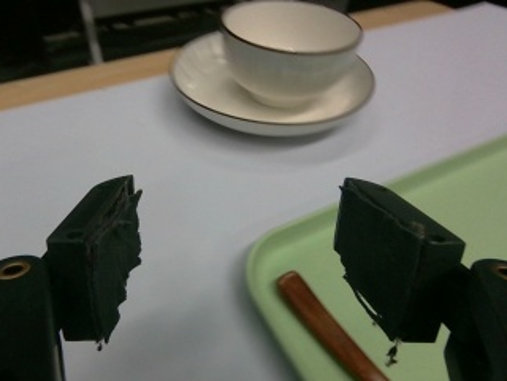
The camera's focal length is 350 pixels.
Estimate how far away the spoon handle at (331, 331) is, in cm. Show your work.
True size ~ 1.4 cm
Edges: (318, 342), (339, 325)
Size in the image = sqrt((339 - 318)**2 + (342 - 325)**2) = 27 px
Distance = focal length * true size / size in the image = 350 * 1.4 / 27 = 18.1 cm
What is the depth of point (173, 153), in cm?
27.9
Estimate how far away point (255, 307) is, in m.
0.188
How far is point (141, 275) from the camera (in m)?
0.202
